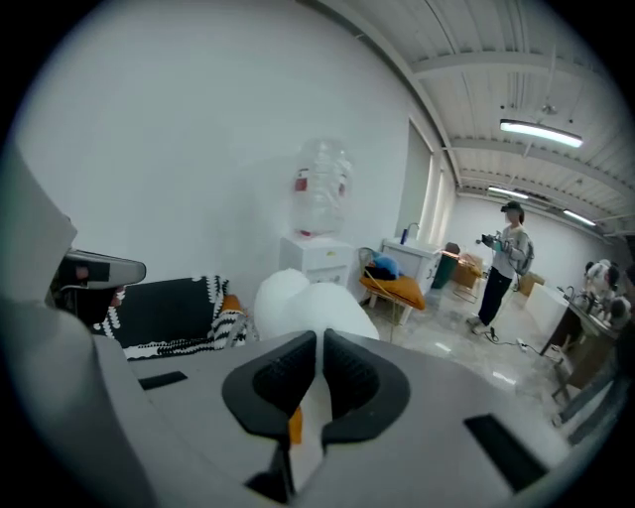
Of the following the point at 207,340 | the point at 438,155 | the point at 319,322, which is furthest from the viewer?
the point at 438,155

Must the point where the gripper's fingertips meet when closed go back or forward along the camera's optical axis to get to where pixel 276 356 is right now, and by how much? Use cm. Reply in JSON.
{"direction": "back", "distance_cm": 3.9}

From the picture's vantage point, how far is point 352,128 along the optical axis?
88.6cm

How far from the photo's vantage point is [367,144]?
3.343ft

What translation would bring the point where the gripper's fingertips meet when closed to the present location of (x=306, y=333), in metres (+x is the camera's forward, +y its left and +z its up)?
(-0.007, 0.004, -0.002)

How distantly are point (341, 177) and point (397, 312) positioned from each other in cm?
166.4

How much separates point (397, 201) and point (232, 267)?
5.578 ft

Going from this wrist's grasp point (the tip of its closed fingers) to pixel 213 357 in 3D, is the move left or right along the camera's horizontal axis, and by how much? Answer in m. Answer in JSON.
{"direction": "left", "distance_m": 0.048}

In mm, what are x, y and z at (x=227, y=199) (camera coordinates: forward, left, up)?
(613, 441, 266)

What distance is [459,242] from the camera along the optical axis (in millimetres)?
4032

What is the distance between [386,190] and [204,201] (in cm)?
146.7

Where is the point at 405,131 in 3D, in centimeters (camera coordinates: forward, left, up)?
(128.6, -94.6, 142.7)

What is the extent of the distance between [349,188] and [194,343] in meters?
1.071

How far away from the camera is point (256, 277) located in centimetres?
82.4

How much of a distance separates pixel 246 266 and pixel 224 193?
0.387 meters

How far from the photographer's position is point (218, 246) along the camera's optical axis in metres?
0.649

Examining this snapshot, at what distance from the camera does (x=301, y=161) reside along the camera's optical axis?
66.6 centimetres

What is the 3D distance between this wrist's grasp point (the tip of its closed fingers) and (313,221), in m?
0.634

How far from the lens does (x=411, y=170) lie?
76.58 inches

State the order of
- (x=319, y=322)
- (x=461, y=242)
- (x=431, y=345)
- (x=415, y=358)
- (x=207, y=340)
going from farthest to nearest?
(x=461, y=242) → (x=431, y=345) → (x=207, y=340) → (x=319, y=322) → (x=415, y=358)

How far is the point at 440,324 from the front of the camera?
1466mm

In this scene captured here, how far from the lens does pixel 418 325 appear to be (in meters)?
1.461

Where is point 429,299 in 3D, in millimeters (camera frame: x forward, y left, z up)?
(2102, -1738, -689)

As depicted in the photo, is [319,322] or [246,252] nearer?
[319,322]

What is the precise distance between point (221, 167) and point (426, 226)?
3.625 m

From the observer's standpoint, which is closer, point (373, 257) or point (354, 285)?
point (373, 257)
